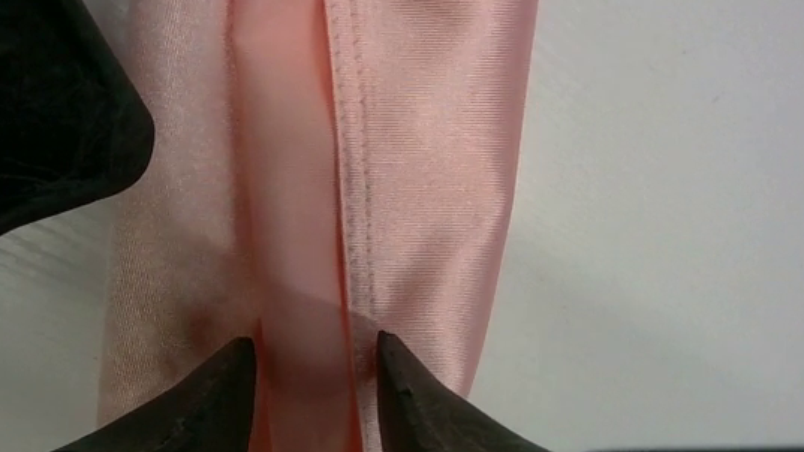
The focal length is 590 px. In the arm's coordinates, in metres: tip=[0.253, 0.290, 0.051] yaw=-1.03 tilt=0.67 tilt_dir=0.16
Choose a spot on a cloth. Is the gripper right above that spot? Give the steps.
Cloth: at (327, 60)
Going straight down, the gripper lands at: (307, 339)
Offset right in the picture ≈ 0.009 m
Offset up in the picture ≈ 0.071 m
Picture right, in the arm's axes = (cos(yaw), sin(yaw)) = (cos(-1.03), sin(-1.03)) = (0.515, -0.857)
Picture up, in the arm's axes = (-sin(yaw), cos(yaw)) = (0.857, 0.515)
Move = offset right × picture right + offset up × picture up = 0.009 × (0.515, -0.857) + 0.071 × (0.857, 0.515) = (0.065, 0.029) m
New position = tip + move = (0.253, 0.290) + (0.065, 0.029) = (0.318, 0.319) m
Distance to move = √(0.065² + 0.029²) = 0.071 m
Lined up (within 0.02 m)? 0.071 ≥ 0.02, so no
